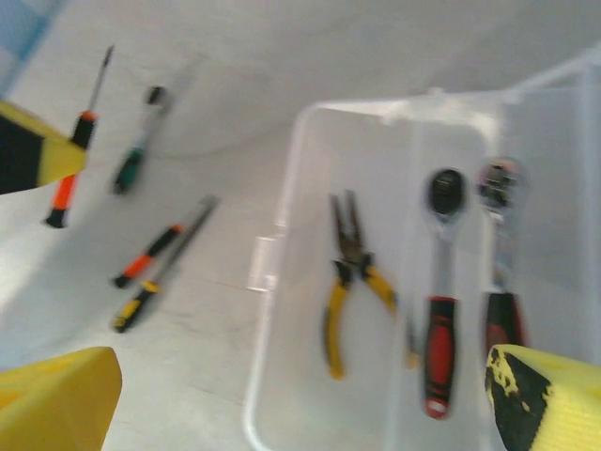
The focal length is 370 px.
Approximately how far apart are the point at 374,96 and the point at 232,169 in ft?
0.550

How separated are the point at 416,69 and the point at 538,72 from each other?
0.346ft

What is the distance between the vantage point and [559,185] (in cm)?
29.2

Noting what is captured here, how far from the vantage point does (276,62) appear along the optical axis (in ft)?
1.410

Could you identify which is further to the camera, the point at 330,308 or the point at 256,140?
the point at 256,140

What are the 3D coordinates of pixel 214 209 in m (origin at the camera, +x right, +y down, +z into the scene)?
(-0.088, -0.018, 0.399)

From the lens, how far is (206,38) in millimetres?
483

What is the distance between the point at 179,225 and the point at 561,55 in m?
0.401

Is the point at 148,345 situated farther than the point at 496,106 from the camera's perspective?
Yes

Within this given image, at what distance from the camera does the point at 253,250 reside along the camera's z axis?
1.211ft

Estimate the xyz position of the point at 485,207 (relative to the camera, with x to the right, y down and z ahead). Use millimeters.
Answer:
(116, -12, 223)

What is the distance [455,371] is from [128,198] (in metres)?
0.397

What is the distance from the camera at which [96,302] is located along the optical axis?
417 mm

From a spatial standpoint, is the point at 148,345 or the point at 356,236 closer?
the point at 356,236

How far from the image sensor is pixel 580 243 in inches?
10.87

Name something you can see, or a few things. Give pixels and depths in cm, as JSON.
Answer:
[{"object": "pliers", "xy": [351, 250], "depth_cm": 32.4}, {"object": "green-handled screwdriver", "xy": [136, 160], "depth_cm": 44.8}]

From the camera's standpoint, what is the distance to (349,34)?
406mm

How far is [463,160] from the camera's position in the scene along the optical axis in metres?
0.321
